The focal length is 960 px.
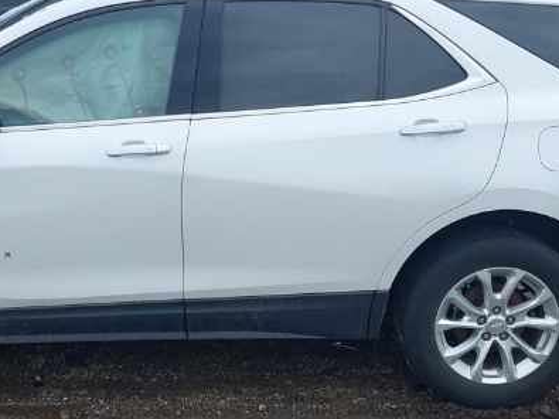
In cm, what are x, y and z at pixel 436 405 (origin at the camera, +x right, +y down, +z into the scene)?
(69, 88, 439)

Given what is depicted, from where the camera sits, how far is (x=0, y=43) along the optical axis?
13.4 feet

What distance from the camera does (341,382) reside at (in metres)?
4.59

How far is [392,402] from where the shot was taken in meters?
4.41

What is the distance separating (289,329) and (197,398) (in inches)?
22.2

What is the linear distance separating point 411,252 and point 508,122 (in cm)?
68

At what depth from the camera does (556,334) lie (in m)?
4.28

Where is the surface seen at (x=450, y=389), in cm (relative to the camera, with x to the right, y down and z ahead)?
(74, 78, 427)

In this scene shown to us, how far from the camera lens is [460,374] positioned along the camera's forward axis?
4267 millimetres

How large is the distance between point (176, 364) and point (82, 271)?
3.03ft

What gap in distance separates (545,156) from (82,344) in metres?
2.45

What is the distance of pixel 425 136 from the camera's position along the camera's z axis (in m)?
4.10

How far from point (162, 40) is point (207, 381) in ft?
5.28

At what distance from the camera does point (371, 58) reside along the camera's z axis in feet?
13.9

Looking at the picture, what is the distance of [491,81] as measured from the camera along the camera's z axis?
166 inches

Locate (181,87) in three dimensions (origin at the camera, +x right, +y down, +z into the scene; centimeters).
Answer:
(-42, -53, 411)

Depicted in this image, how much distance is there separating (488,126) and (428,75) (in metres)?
0.34

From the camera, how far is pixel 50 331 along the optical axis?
4081 mm
